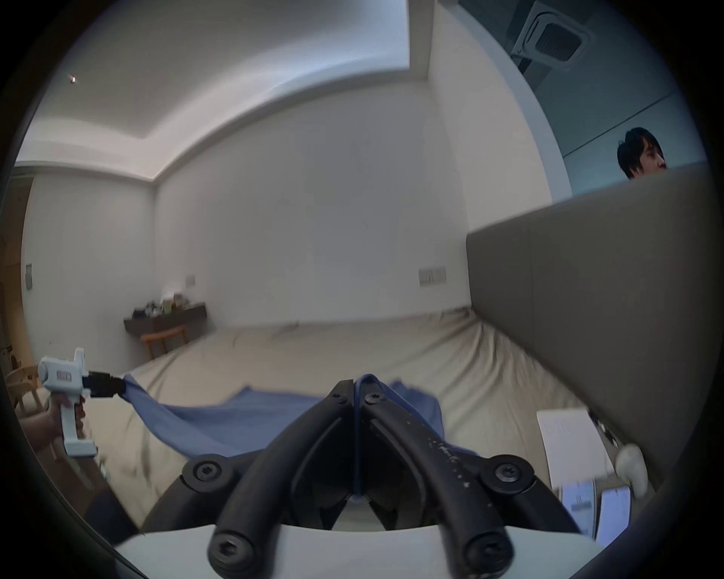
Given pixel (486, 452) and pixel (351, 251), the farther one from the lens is pixel (351, 251).
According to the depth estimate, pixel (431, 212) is 4.2 feet from the camera.
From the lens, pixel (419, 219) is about 4.3 feet away.
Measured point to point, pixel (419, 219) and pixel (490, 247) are 1.8 feet apart.
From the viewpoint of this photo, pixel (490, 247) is 2.8 feet away.
